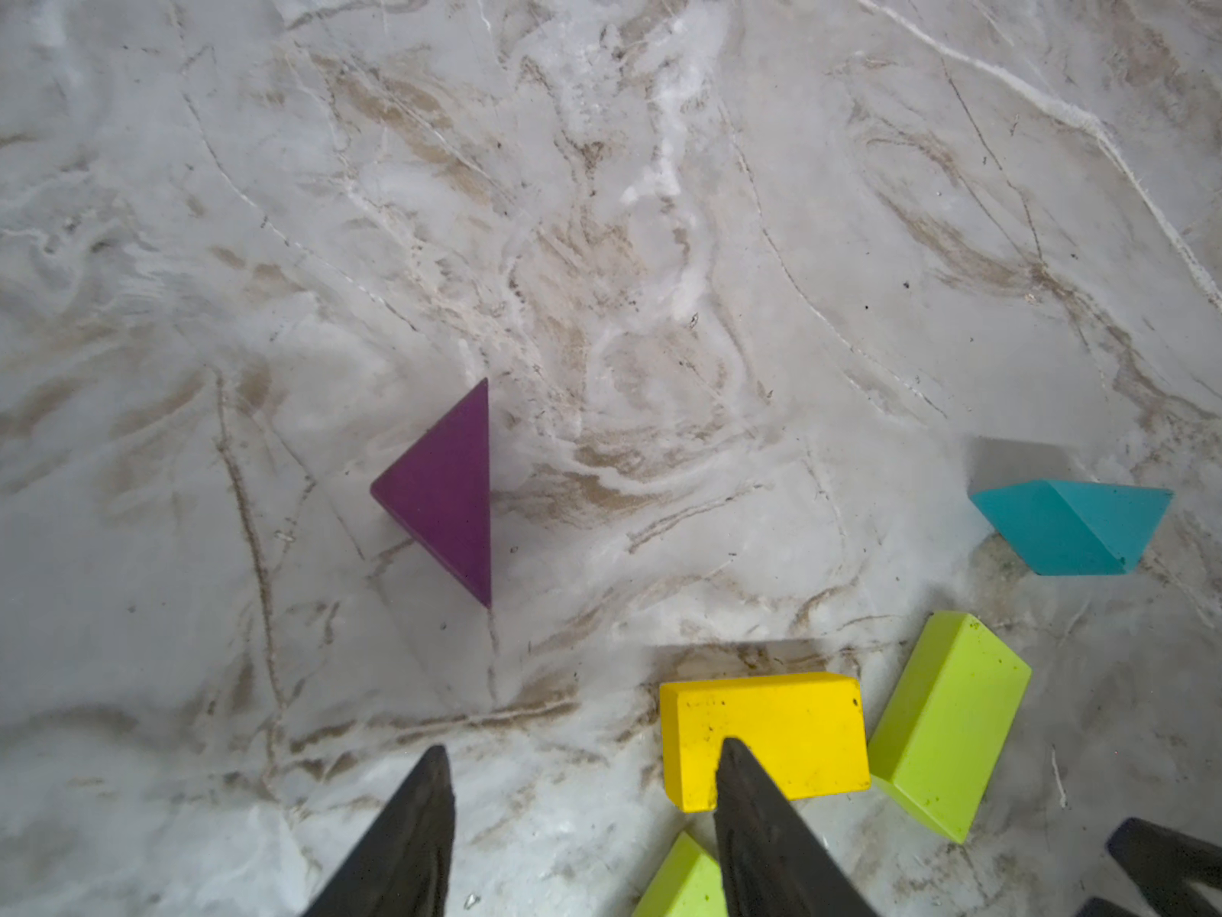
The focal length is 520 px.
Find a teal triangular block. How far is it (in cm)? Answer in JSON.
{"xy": [1077, 529], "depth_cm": 17.4}
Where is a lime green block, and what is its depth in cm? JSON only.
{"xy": [945, 724], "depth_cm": 16.2}
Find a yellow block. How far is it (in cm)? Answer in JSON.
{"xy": [797, 720], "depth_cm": 15.2}
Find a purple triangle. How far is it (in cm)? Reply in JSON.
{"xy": [431, 491], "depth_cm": 12.9}
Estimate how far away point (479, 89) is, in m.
0.188
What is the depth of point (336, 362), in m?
0.159
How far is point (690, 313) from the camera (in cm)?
18.9
